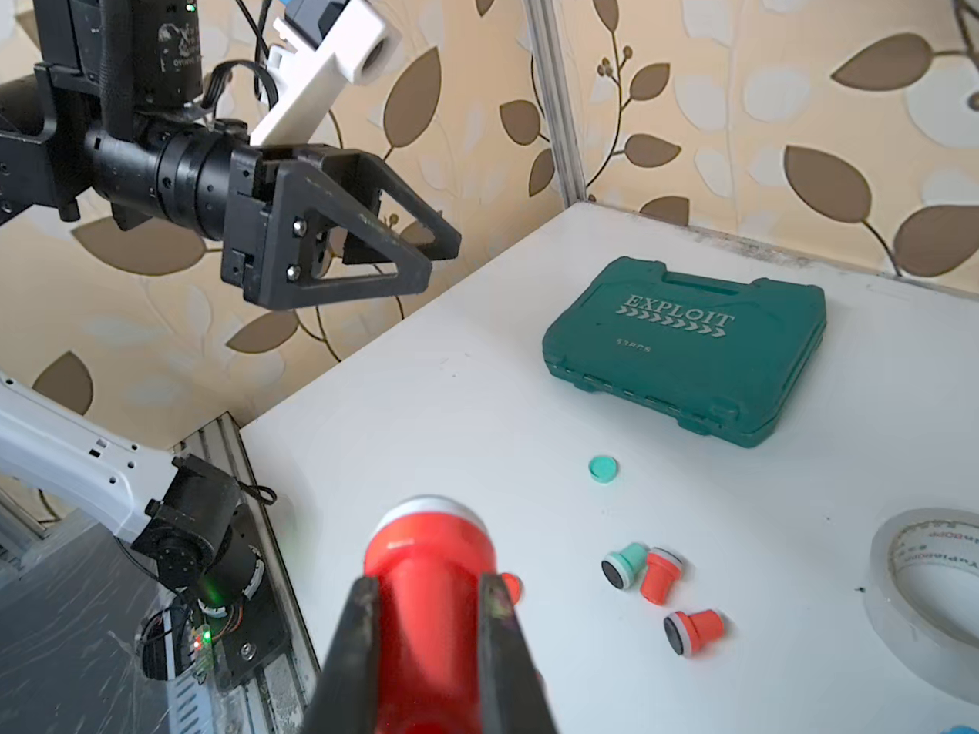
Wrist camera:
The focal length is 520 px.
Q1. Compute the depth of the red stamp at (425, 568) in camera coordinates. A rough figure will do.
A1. 0.09m

